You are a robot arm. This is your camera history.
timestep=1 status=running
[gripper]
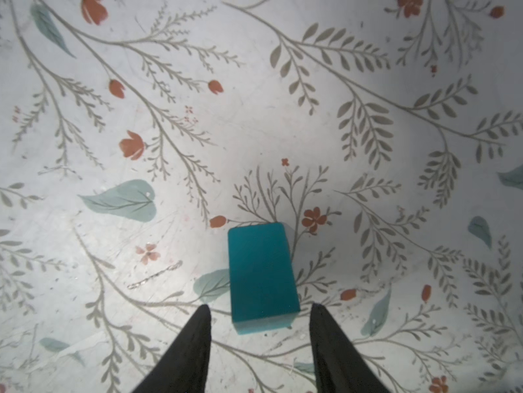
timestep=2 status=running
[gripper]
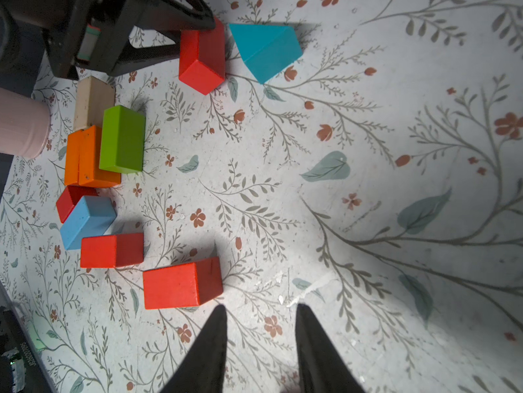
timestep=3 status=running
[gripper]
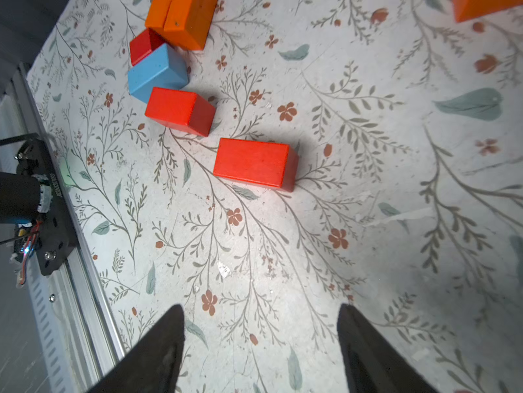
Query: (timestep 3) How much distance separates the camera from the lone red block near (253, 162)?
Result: 16.0 cm
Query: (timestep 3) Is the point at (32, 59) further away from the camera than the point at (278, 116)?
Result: yes
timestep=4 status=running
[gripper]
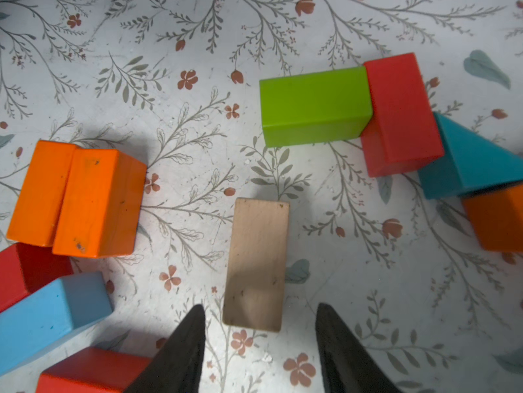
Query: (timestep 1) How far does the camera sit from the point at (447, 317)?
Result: 13.8 cm
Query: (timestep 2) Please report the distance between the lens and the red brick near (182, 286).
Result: 16.8 cm
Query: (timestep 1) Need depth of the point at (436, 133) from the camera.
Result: 12.1 cm
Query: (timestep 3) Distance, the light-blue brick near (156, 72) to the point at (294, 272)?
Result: 21.7 cm
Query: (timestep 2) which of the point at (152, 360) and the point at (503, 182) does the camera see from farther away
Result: the point at (152, 360)
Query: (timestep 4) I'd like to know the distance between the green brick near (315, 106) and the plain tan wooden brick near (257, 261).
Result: 8.4 cm
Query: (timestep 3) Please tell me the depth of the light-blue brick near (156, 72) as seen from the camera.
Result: 21.7 cm
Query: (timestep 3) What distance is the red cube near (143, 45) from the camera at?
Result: 22.9 cm
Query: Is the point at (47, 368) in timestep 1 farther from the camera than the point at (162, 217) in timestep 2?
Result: no
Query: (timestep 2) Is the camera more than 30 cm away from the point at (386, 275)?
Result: no
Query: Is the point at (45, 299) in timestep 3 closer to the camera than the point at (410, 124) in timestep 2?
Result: no
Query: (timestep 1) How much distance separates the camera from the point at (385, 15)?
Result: 10.9 cm
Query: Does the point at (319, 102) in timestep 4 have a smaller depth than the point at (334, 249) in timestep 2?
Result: yes
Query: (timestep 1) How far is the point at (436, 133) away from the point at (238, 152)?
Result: 11.0 cm
